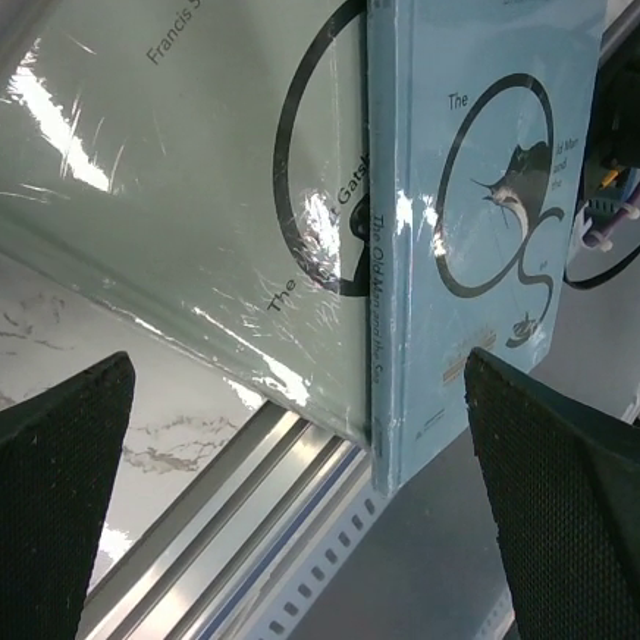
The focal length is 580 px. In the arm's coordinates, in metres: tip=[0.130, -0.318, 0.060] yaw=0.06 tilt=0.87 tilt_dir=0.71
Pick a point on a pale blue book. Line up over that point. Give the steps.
Pale blue book: at (488, 22)
Spot straight below the gripper: (221, 322)
Gap right in the image ~ 0.104 m
Gap up in the image ~ 0.083 m
Image right, in the arm's axes = (cos(yaw), sin(yaw)) = (cos(0.06), sin(0.06)) = (0.998, 0.060)
Image up, in the arm's axes = (-sin(yaw), cos(yaw)) = (-0.060, 0.998)
Move = gap right * image right + gap up * image up = 0.104 * (0.998, 0.060) + 0.083 * (-0.060, 0.998) = (0.099, 0.089) m
Target = tip + move = (0.130, -0.318) + (0.099, 0.089) = (0.229, -0.229) m
Length of the move = sqrt(0.099**2 + 0.089**2) = 0.133 m
Lined up to begin with (within 0.02 m)? 0.133 >= 0.02, so no
